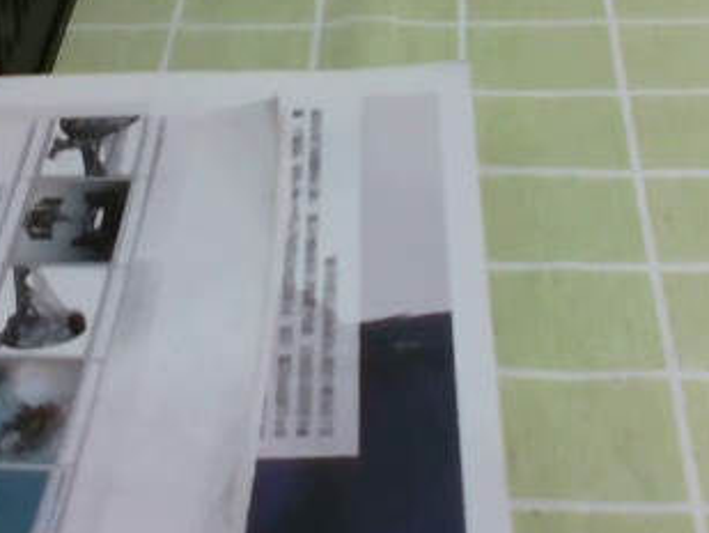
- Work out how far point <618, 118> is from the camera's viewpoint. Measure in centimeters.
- The camera is 43.9 centimeters from point <618, 118>.
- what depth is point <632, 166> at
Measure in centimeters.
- Estimated at 42.3 centimeters.
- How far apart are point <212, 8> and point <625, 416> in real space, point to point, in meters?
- The distance is about 0.218 meters.
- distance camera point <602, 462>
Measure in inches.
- Point <602, 462> sits about 13.5 inches away.
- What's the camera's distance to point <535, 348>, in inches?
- I'd say 14.6 inches.
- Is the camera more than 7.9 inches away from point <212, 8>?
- yes
